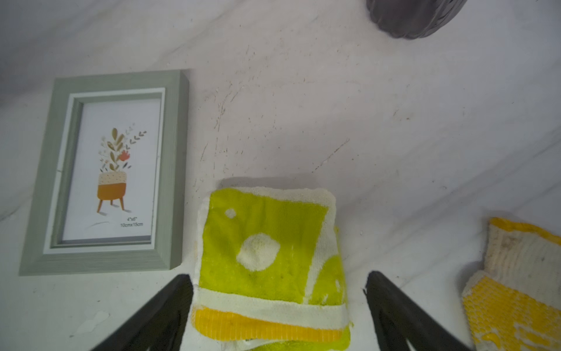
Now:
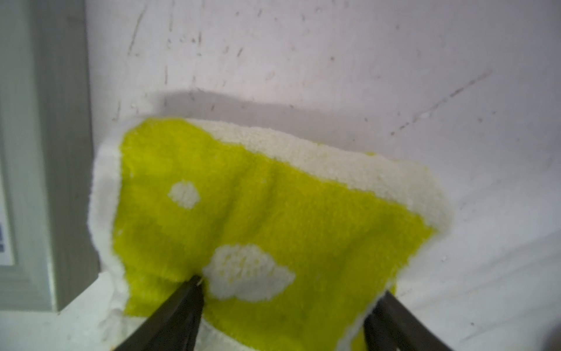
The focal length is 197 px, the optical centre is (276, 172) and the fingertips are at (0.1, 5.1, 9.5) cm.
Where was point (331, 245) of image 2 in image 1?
[291, 227]
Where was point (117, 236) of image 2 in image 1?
[204, 230]
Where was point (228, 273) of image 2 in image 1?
[253, 247]
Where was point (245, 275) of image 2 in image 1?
[260, 247]
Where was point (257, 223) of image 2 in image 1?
[261, 222]
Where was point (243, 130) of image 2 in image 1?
[252, 188]
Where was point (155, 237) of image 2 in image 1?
[217, 232]
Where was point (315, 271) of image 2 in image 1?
[287, 240]
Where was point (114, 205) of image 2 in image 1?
[205, 218]
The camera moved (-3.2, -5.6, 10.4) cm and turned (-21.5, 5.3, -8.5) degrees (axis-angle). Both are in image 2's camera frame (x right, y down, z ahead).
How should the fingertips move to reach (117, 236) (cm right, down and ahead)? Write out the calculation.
In image 1: (204, 230)
Lens distortion: small
With the camera's turn undone = (204, 230) rotated by (21.5, -5.3, 8.5) degrees = (182, 143)
Parallax in y = 143 - 236 = -93 px
Pixels from centre = 143 - 172 = -29 px
Depth = (focal length × move down - pixels from centre × move ahead) / parallax = (197 × (-5.6) - (-29) × 10.4) / (-93) = (-1103.2 - (-301.6)) / (-93) = -801.6 / (-93) = 8.6 cm
Right of the camera ≈ -7.0 cm
Down from the camera ≈ 2.6 cm
Offset = (right, down, depth) - fingertips = (-7.0, 2.6, 8.6) - (0.1, 5.1, 9.5) = (-7.1, -2.5, -0.9) cm
Would the fingertips close on that exact spot? no
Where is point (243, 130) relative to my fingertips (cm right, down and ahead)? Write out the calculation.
In image 1: (252, 188)
Lens distortion: small, but non-square pixels can throw off triangulation
Estimated depth ≈ 8.4 cm
Right of the camera = (x - centre x) × depth / focal length = (243 - 276) × 8.4 / 197 = -1.4 cm
Down from the camera = (y - centre y) × depth / focal length = (130 - 172) × 8.4 / 197 = -1.8 cm
Offset = (right, down, depth) - fingertips = (-1.4, -1.8, 8.4) - (0.1, 5.1, 9.5) = (-1.5, -6.9, -1.1) cm
Would the fingertips close on that exact spot? no
